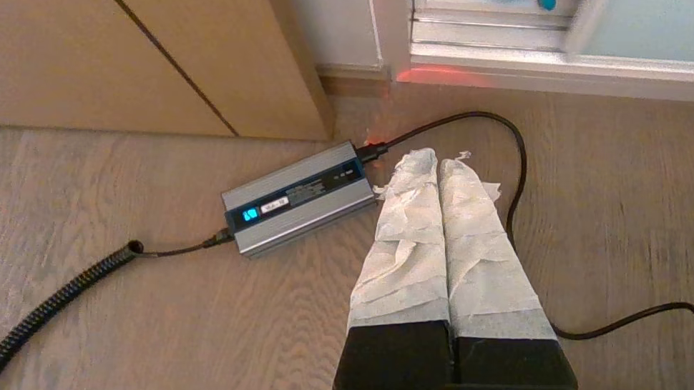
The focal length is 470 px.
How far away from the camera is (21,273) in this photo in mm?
818

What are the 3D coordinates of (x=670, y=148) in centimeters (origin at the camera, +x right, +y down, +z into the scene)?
(53.5, -7.6, 72.3)

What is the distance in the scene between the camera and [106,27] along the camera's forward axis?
1.801ft

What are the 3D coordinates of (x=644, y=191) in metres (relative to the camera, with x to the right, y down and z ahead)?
(0.478, -0.005, 0.707)

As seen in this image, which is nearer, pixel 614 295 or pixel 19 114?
pixel 614 295

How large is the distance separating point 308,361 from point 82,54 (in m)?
0.515

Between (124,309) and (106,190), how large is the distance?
0.693 feet

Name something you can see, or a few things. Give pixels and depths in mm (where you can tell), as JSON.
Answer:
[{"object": "coiled cable", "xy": [36, 310]}, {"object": "brown wood-grain side panel", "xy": [73, 31], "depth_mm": 563}, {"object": "grey power adapter", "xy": [298, 196], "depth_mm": 729}, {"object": "ribbed floor track", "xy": [488, 31], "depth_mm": 754}, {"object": "black cable", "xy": [524, 161]}]

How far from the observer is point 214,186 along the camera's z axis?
81.2 centimetres

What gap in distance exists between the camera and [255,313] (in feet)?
2.423

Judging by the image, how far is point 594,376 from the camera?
638mm

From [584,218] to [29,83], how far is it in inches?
33.53

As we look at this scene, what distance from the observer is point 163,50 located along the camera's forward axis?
0.584 meters

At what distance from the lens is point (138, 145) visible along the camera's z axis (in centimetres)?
85.7

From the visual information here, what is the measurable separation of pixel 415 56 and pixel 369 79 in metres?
0.088

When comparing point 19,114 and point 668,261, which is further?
point 19,114

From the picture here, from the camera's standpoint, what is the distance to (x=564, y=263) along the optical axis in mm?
691
